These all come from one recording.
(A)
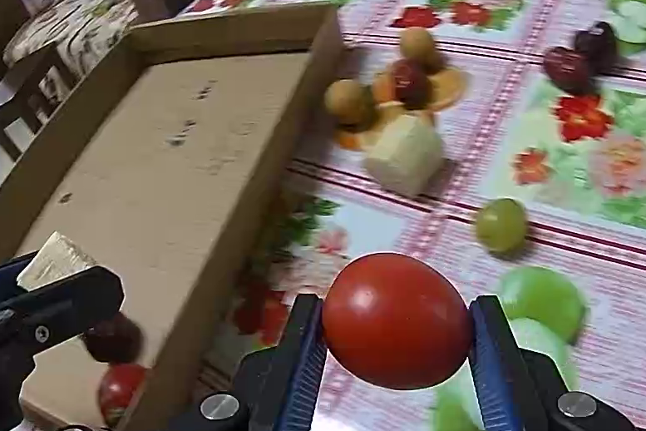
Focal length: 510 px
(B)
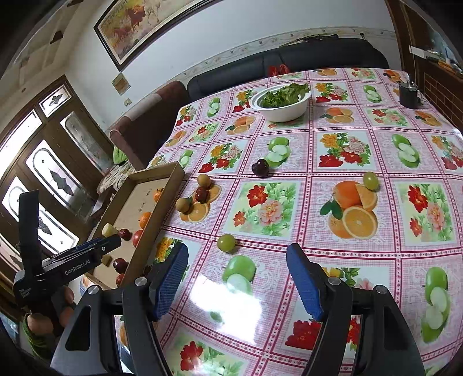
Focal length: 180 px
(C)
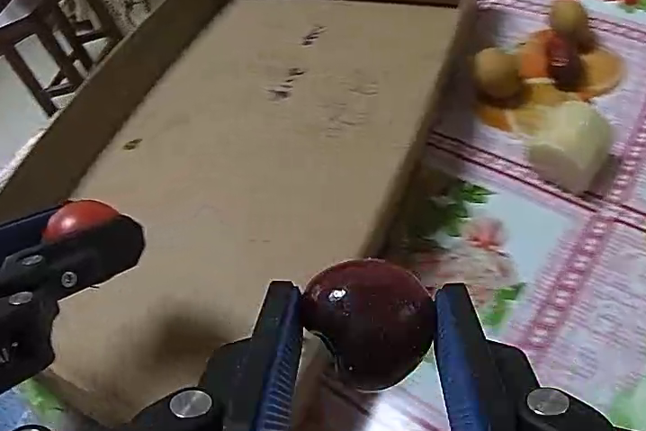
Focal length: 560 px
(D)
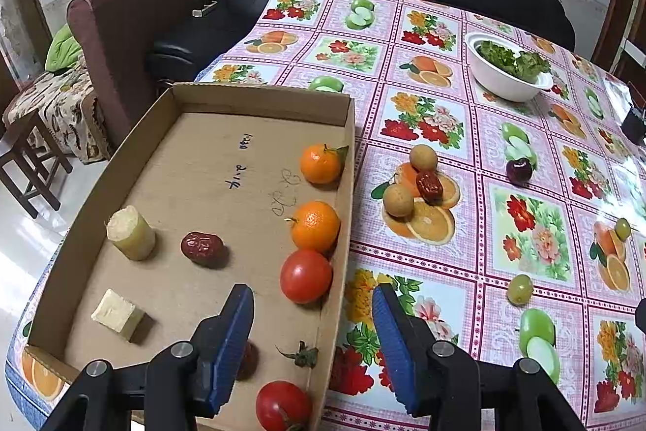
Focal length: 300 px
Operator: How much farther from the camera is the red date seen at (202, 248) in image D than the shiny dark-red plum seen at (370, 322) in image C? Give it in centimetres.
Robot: 8.6 centimeters.
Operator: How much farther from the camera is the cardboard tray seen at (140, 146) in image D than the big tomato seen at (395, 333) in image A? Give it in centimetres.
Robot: 15.7 centimeters.
